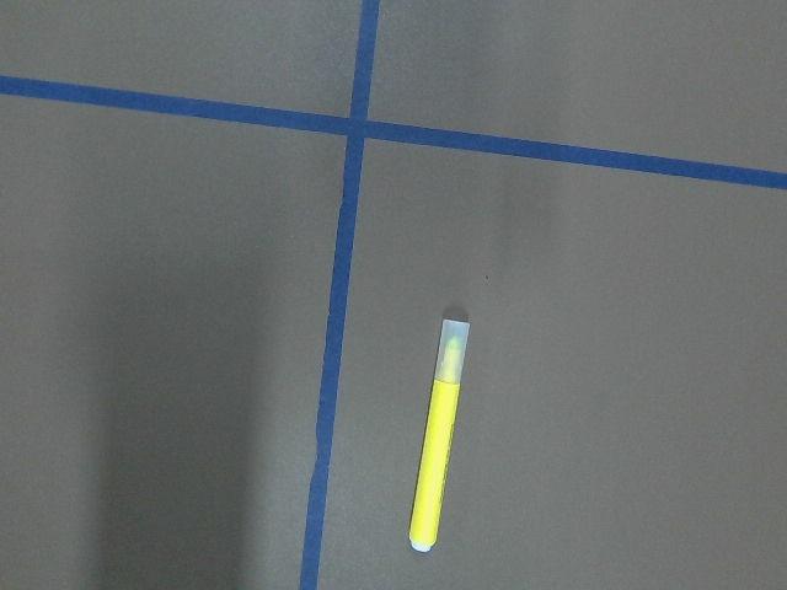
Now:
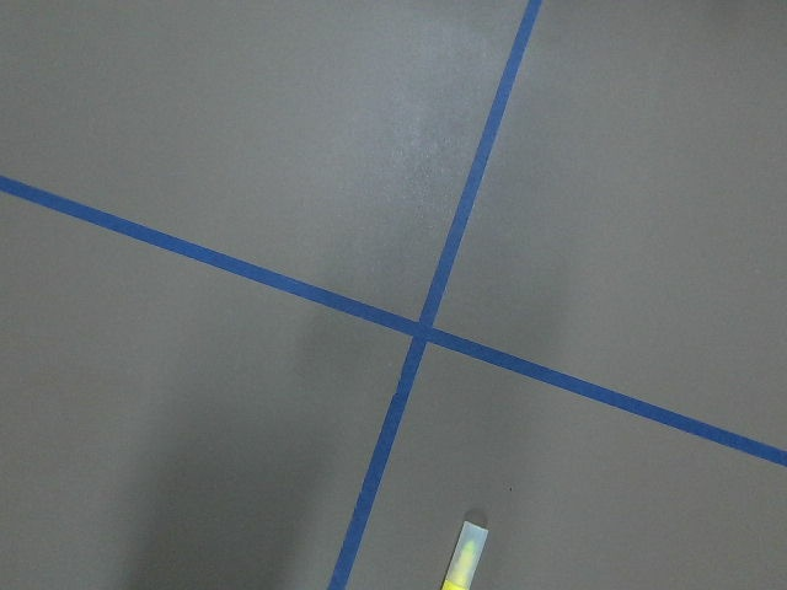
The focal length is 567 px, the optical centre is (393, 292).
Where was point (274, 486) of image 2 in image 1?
[236, 328]
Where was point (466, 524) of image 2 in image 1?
[446, 322]
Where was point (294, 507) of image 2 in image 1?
[262, 344]
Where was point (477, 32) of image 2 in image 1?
out of view
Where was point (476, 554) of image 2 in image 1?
[461, 349]
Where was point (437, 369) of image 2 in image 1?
[382, 167]
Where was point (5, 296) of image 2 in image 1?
out of view
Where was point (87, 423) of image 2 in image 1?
[17, 309]
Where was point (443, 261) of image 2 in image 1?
[363, 38]
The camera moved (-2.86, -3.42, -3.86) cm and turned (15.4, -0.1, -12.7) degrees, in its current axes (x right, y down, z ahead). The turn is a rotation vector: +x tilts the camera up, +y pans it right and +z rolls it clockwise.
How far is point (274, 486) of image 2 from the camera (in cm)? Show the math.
Same point in image 1: (236, 328)
Lens distortion: small
Corrected for the turn = (236, 328) rotated by (-15.4, 0.1, 12.7) degrees = (208, 448)
Parallax in x = 208 - 274 = -66 px
Pixels from centre = 208 - 393 = -185 px
Depth = (focal length * move right - pixels from centre * move ahead) / parallax = (567 * (-2.86) - (-185) * (-3.86)) / (-66) = (-1621.62 - 714.1) / (-66) = -2335.72 / (-66) = 35.4 cm
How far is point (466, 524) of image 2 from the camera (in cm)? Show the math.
Same point in image 1: (446, 322)
Lens distortion: small
Corrected for the turn = (446, 322) rotated by (-15.4, 0.1, 12.7) degrees = (424, 492)
Parallax in x = 424 - 466 = -42 px
Pixels from centre = 424 - 393 = 31 px
Depth = (focal length * move right - pixels from centre * move ahead) / parallax = (567 * (-2.86) - 31 * (-3.86)) / (-42) = (-1621.62 - (-119.66)) / (-42) = -1501.96 / (-42) = 35.8 cm
